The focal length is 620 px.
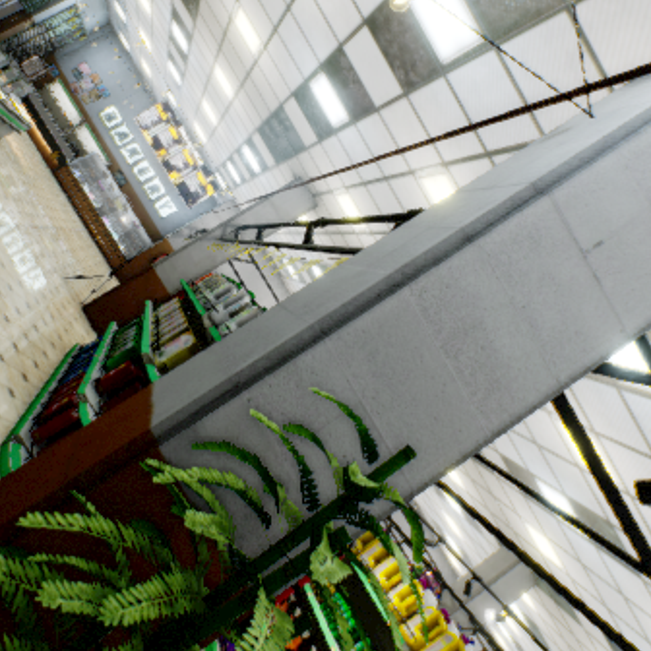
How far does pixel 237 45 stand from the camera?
10.7 meters

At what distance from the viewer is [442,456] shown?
7.36 ft

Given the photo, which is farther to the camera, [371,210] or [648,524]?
[371,210]

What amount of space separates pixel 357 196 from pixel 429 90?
3885 millimetres

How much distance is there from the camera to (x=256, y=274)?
22491 millimetres

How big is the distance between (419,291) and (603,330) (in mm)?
706

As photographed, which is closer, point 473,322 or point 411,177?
point 473,322

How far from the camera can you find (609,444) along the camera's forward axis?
7665mm

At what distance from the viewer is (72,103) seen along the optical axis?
24006mm

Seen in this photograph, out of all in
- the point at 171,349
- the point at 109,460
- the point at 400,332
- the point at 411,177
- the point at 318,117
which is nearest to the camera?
the point at 109,460

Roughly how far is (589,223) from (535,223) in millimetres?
210

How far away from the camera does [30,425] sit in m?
5.29

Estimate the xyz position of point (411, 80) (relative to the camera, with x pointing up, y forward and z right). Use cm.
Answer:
(259, 630, 90)

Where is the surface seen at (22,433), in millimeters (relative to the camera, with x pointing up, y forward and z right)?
(-858, 5032, -2491)

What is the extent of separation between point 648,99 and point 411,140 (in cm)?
488

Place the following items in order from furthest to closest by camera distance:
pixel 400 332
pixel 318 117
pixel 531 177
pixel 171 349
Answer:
pixel 318 117, pixel 171 349, pixel 531 177, pixel 400 332

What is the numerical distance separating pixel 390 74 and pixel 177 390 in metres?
5.43

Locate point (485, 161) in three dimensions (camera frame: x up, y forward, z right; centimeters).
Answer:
(164, 610, 155)

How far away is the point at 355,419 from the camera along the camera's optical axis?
5.01 ft

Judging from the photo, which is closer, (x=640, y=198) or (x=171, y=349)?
(x=640, y=198)

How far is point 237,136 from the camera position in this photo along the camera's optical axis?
15.2 m

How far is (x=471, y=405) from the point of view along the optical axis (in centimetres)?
225

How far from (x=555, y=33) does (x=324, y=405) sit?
141 inches
